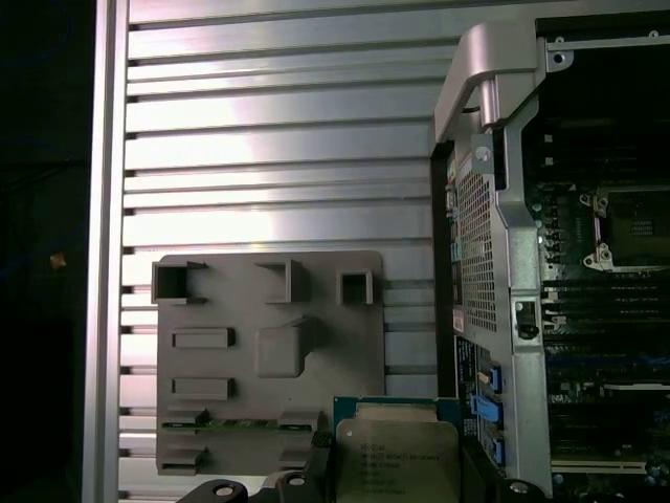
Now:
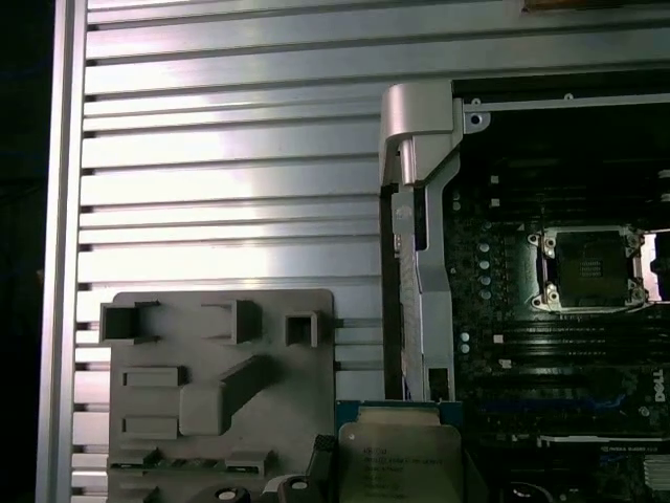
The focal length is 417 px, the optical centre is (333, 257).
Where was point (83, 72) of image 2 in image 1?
[126, 37]
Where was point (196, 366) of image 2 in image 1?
[245, 327]
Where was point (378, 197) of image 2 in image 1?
[428, 159]
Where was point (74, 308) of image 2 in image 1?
[120, 271]
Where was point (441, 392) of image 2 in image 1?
[528, 326]
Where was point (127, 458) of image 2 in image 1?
[177, 418]
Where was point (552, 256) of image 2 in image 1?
[604, 215]
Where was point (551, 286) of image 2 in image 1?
[603, 245]
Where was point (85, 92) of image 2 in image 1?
[128, 57]
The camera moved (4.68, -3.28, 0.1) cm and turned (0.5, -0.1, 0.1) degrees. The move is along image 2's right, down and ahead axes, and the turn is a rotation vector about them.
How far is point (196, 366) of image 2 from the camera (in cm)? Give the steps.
In image 1: (245, 327)
Lens distortion: small
Corrected for the turn = (245, 327) rotated by (-0.5, 0.1, -0.1) degrees = (246, 331)
Parallax in x = 246 - 196 = 50 px
Pixels from centre = 246 - 333 = -87 px
Depth = (focal length * move right - pixels from centre * move ahead) / parallax = (417 * 4.68 - (-87) * 0.1) / 50 = (1951.56 - (-8.7)) / 50 = 1960.26 / 50 = 39.2 cm
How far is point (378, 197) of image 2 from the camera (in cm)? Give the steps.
In image 1: (428, 159)
Lens distortion: small
Corrected for the turn = (428, 159) rotated by (-0.5, 0.1, -0.1) degrees = (428, 163)
Parallax in x = 428 - 378 = 50 px
Pixels from centre = 428 - 333 = 95 px
Depth = (focal length * move right - pixels from centre * move ahead) / parallax = (417 * 4.68 - 95 * 0.1) / 50 = (1951.56 - 9.5) / 50 = 1942.06 / 50 = 38.8 cm
